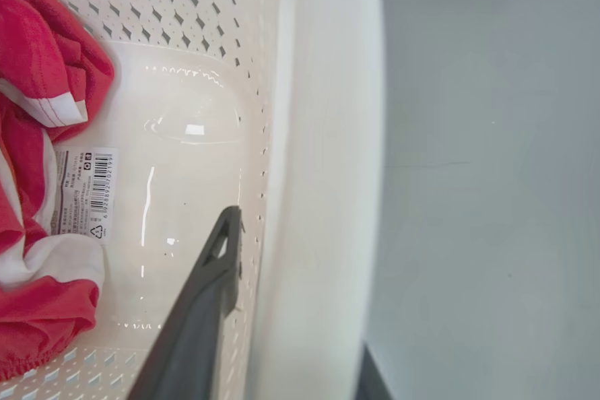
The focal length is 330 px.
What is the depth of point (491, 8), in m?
0.21
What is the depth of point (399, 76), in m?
0.21
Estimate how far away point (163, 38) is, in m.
0.17
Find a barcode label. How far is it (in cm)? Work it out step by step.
Pixel: (85, 191)
Edge pixels: (86, 235), (87, 148)
Size in pixels = sqrt((87 - 86)^2 + (235 - 148)^2) = 87 px
Physical size ≈ 4.8 cm
Distance from the camera = focal length * physical size / size in pixels = 330 * 4.8 / 87 = 18.2 cm
